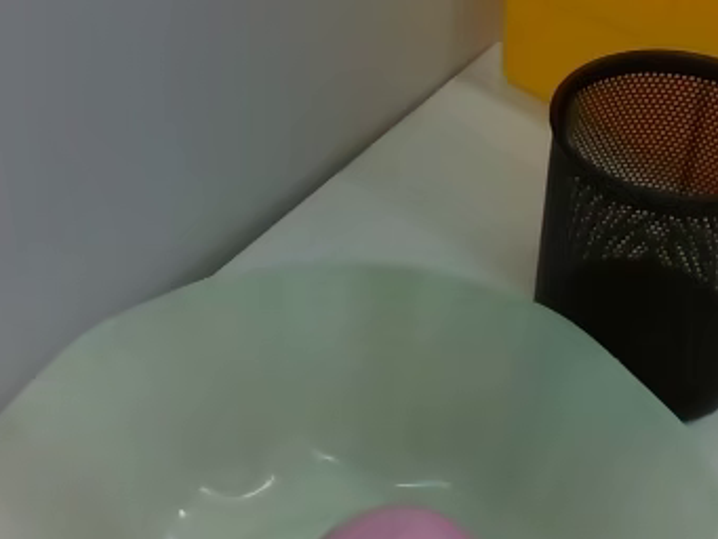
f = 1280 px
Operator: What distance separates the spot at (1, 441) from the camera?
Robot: Roughly 0.373 meters.
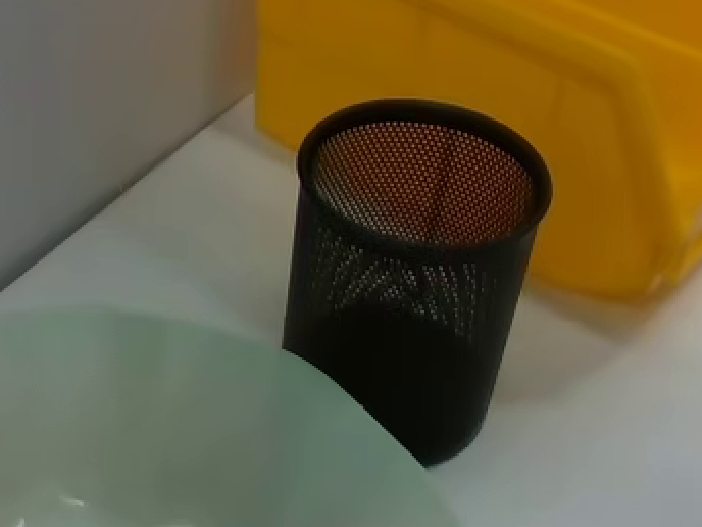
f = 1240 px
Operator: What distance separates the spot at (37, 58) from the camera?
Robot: Roughly 0.458 meters.
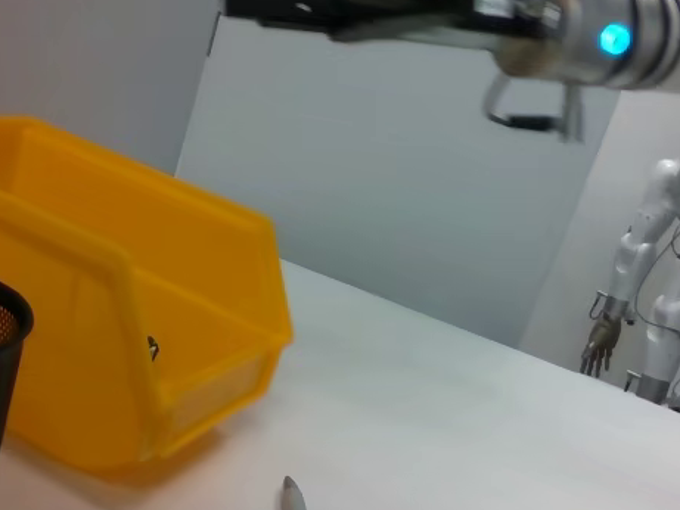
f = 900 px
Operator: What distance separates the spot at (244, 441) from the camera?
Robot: Roughly 0.510 meters.
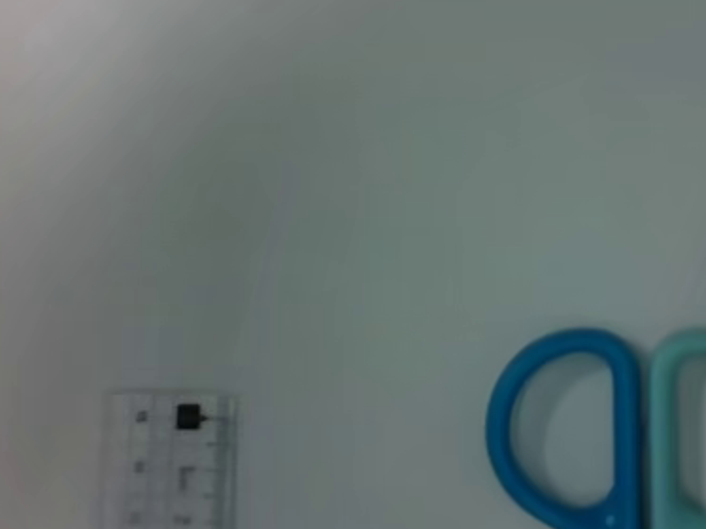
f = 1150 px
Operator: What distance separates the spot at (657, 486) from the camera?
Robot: Roughly 0.192 meters.
